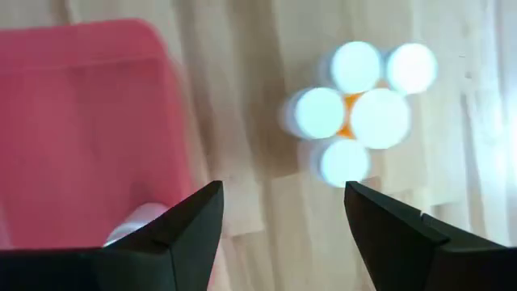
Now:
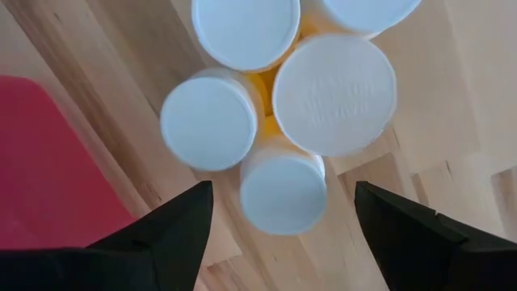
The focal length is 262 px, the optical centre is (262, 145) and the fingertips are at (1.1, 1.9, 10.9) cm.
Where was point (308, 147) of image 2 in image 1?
[363, 140]
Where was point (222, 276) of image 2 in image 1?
[240, 249]
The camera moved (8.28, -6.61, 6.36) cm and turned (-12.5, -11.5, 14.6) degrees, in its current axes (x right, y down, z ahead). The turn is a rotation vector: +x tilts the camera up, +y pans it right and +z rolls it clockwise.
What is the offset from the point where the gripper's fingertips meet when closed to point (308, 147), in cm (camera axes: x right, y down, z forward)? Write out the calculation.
Same point in image 1: (363, 140)
Lens distortion: small
Corrected for the turn = (363, 140) rotated by (12.5, 11.5, -14.6) degrees = (422, 41)
Parallax in x = 422 − 308 = 114 px
Pixels from centre = 422 − 262 = 160 px
Depth = (focal length × move right − pixels from centre × move ahead) ÷ parallax = (262 × 8.28 − 160 × 6.36) ÷ 114 = (2169.36 − 1017.6) ÷ 114 = 1151.76 ÷ 114 = 10.1 cm
Right of the camera = (x − centre x) × depth ÷ focal length = (308 − 262) × 10.1 ÷ 262 = 1.8 cm
Down from the camera = (y − centre y) × depth ÷ focal length = (147 − 145) × 10.1 ÷ 262 = 0.1 cm
From the fingertips = (right, down, depth) − fingertips = (1.8, 0.1, 10.1) − (1.1, 1.9, 10.9) = (0.7, -1.8, -0.8) cm
Between the fingers? no
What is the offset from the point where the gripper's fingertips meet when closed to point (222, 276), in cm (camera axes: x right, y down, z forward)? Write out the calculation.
Same point in image 1: (240, 249)
Lens distortion: small
Corrected for the turn = (240, 249) rotated by (12.5, 11.5, -14.6) degrees = (311, 184)
Parallax in y = 184 − 276 = -92 px
Pixels from centre = 184 − 145 = 39 px
Depth = (focal length × move down − pixels from centre × move ahead) ÷ parallax = (262 × (-6.61) − 39 × 6.36) ÷ (-92) = (-1731.82 − 248.04) ÷ (-92) = -1979.86 ÷ (-92) = 21.5 cm
Right of the camera = (x − centre x) × depth ÷ focal length = (222 − 262) × 21.5 ÷ 262 = -3.3 cm
Down from the camera = (y − centre y) × depth ÷ focal length = (276 − 145) × 21.5 ÷ 262 = 10.8 cm
From the fingertips = (right, down, depth) − fingertips = (-3.3, 10.8, 21.5) − (1.1, 1.9, 10.9) = (-4.4, 8.9, 10.6) cm
Between the fingers? no
